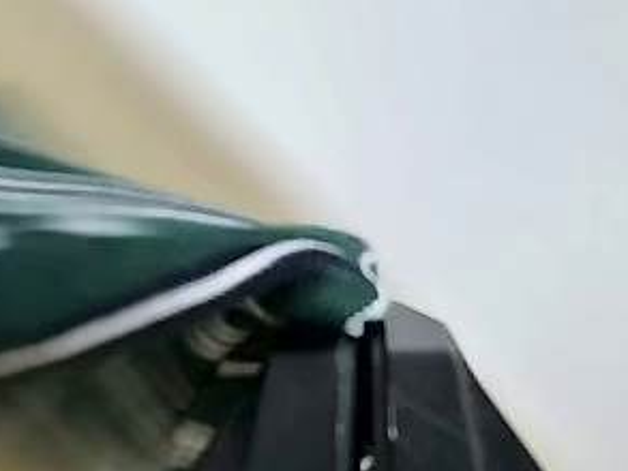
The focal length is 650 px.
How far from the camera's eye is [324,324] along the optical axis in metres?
0.079

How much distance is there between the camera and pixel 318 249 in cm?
8.3

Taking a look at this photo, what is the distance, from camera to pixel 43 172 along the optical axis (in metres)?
0.126

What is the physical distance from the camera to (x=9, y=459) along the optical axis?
0.549 feet

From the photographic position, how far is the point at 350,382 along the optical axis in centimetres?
7.1

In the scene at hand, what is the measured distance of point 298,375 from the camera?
0.071m

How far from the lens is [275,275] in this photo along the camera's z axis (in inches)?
3.19

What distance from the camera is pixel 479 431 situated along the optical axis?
2.55 inches
